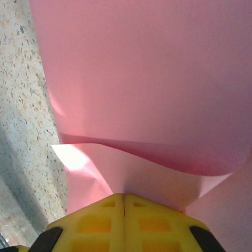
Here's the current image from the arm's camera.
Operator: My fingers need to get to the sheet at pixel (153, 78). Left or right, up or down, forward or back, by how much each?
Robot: right: 0.4in, up: 2.2in and forward: 0.1in
